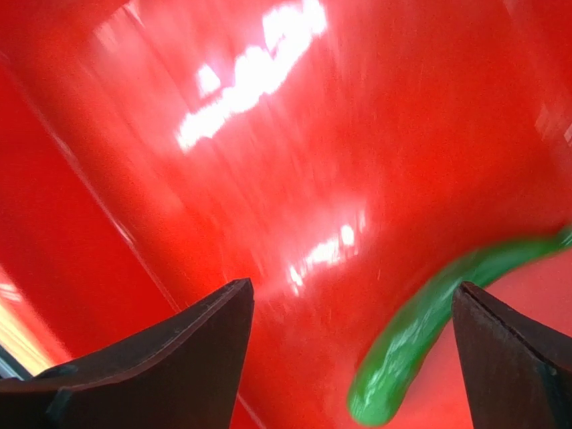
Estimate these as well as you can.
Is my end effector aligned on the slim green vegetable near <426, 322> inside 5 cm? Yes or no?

no

